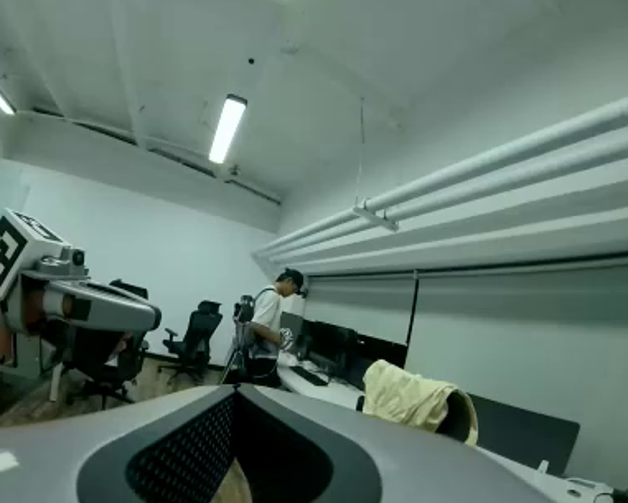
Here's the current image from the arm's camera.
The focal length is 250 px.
Depth to the surface at (218, 498), please. In metres, please. Roughly is fine. Return JSON.
Answer:
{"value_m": 1.0}
How far is the surface at (330, 236) from me, looking through this camera, in metres? Roughly is fine. Return JSON.
Answer:
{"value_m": 2.4}
What's the distance from my viewpoint to the surface at (305, 210), in metres? Roughly is fine. Return JSON.
Answer:
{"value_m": 3.7}
Q: distance between the surface at (218, 498) and the surface at (332, 279), in metres? Roughly is fine. Return JSON.
Answer:
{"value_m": 2.5}
